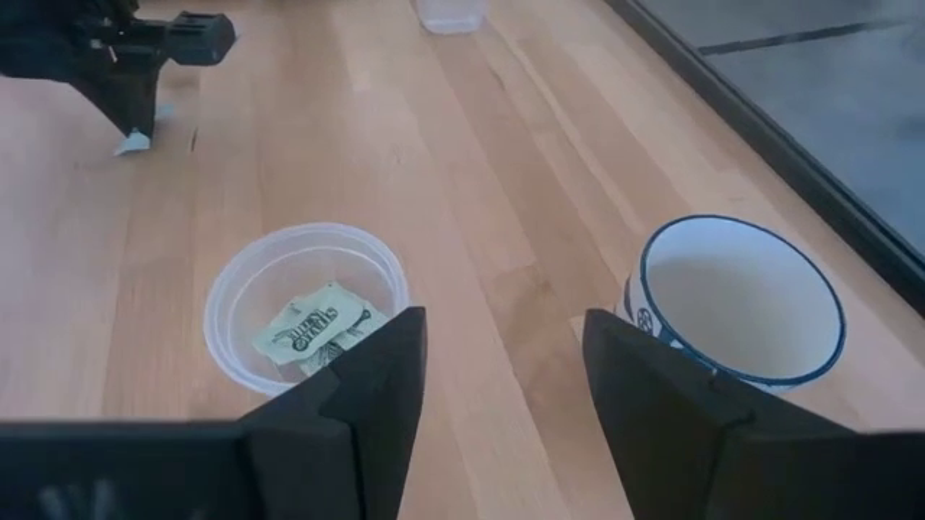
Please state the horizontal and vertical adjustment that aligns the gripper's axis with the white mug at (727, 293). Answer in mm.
125 mm to the right; 44 mm down
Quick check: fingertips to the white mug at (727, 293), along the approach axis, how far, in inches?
4.7 in
